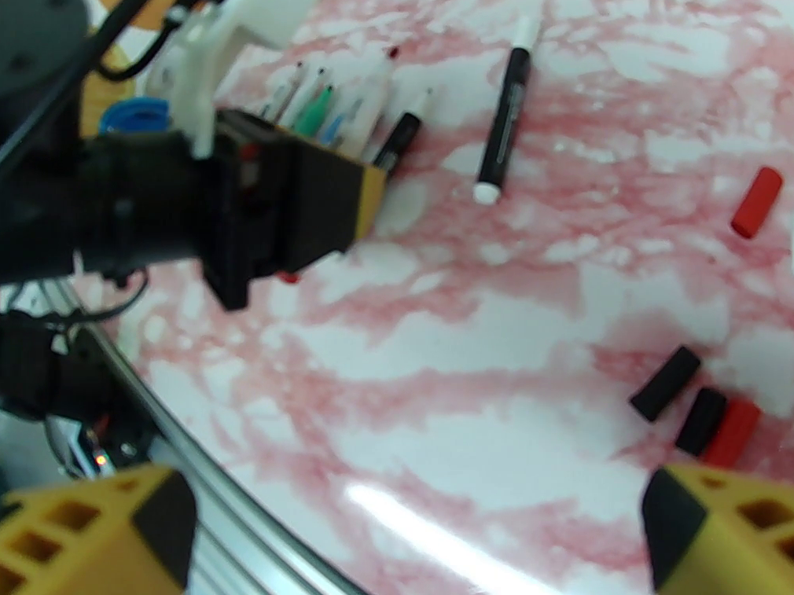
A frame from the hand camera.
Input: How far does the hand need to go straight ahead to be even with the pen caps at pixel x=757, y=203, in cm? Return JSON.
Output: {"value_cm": 14.9}
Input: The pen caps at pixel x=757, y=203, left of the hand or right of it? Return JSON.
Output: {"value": "right"}
